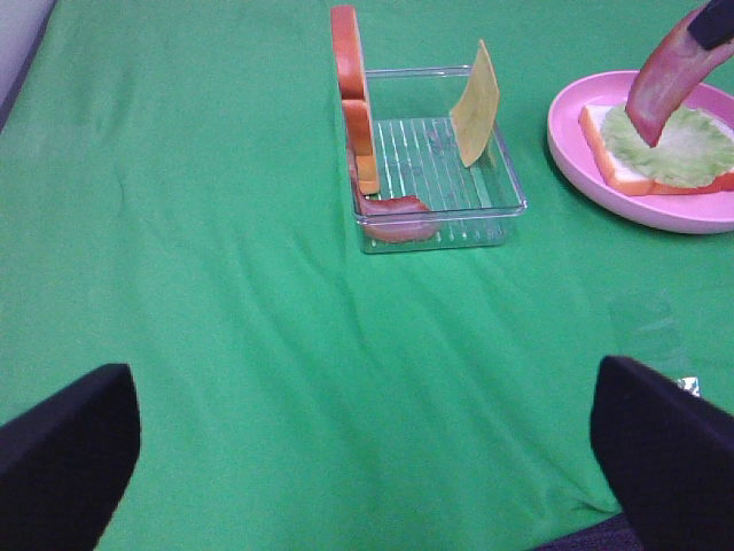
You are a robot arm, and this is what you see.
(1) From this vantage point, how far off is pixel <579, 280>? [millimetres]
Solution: 446 mm.
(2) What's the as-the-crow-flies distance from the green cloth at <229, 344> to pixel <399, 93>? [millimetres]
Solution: 304 mm.
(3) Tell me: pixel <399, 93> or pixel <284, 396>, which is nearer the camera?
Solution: Pixel <284, 396>.
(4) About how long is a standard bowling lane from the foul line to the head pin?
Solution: It is about 18 metres, or 60 feet, long.
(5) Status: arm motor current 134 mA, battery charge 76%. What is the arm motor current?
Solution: 134 mA
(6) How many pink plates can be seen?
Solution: One
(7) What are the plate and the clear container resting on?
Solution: A green cloth
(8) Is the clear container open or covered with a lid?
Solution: Open
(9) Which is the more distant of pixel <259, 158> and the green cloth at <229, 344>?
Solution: Pixel <259, 158>.
